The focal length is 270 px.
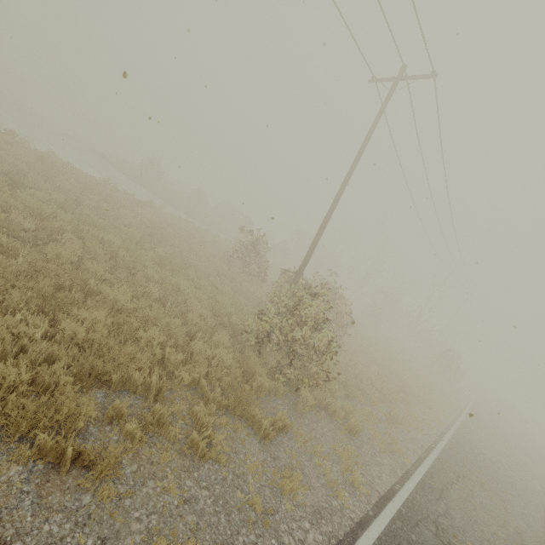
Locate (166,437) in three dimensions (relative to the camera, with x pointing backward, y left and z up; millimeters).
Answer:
(-4203, 1635, -2542)

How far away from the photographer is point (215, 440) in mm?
4234

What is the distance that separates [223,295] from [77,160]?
688 inches

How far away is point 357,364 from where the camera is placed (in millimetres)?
12594

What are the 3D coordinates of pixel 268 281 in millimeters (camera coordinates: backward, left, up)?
(-18359, 258, -602)

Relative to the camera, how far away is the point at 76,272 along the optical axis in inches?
239

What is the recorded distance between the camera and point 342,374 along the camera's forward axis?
10617 mm

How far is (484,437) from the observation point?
15641 millimetres

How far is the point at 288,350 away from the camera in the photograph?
30.2 feet

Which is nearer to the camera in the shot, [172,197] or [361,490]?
[361,490]

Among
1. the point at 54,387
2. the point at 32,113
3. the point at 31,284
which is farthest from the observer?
the point at 32,113

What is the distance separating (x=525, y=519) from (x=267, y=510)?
1034 cm

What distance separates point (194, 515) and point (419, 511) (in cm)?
536

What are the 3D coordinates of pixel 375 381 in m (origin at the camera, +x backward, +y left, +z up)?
(-12.41, -4.67, -4.94)

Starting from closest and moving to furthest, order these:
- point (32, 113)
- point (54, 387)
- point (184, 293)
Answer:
point (54, 387) < point (184, 293) < point (32, 113)

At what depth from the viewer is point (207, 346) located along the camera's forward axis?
686cm

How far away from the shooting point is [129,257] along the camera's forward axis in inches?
318

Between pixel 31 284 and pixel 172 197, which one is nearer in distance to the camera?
pixel 31 284

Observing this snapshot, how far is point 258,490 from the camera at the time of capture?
14.2 feet

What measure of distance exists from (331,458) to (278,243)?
101 feet

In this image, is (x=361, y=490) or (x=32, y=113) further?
(x=32, y=113)
